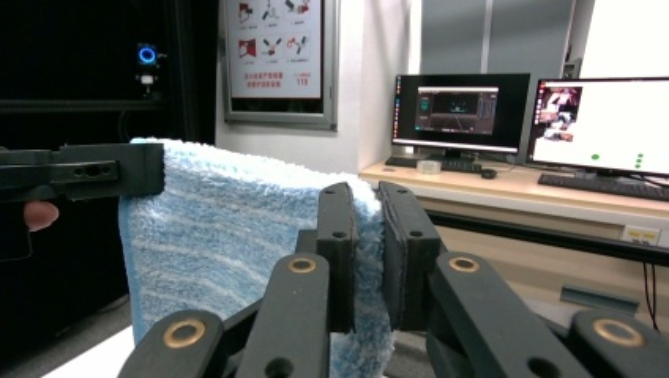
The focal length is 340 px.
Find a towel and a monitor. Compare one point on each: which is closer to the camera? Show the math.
Towel: pixel (207, 232), depth ≈ 15.8 cm
Monitor: pixel (458, 114), depth ≈ 164.2 cm
Compare the depths: 15.8 < 164.2
Closer to the camera: towel
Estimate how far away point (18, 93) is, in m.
1.093
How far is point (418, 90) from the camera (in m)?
1.710
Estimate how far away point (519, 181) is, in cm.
136.1
